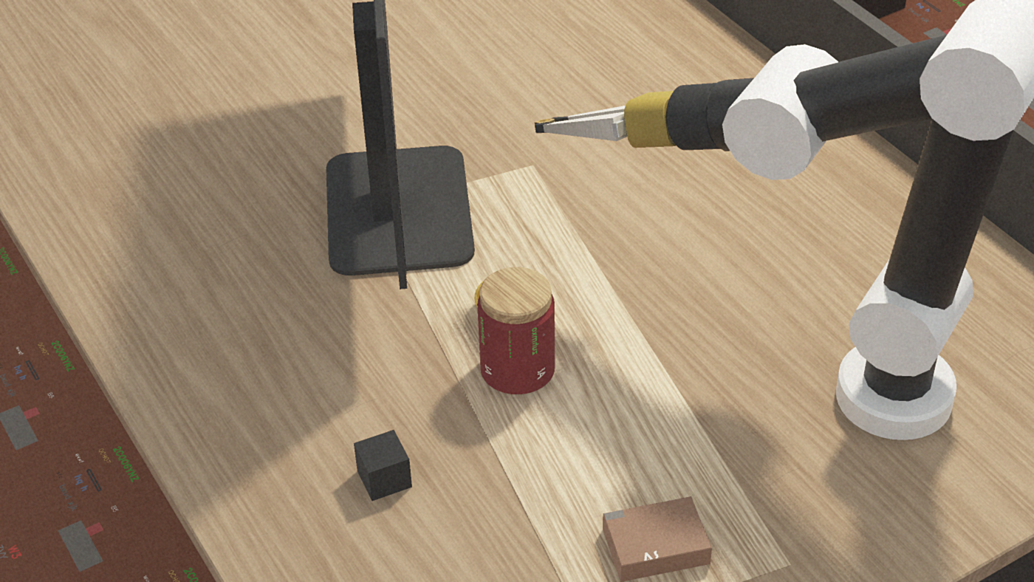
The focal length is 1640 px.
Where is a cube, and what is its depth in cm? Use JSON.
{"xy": [382, 464], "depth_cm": 162.4}
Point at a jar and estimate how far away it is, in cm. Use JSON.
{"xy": [516, 330], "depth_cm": 167.5}
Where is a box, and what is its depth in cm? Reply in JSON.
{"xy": [656, 538], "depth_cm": 157.1}
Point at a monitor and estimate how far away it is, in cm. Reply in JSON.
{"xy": [420, 178], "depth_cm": 200.0}
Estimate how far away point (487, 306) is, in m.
1.675
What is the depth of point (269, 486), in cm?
166.3
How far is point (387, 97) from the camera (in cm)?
154.3
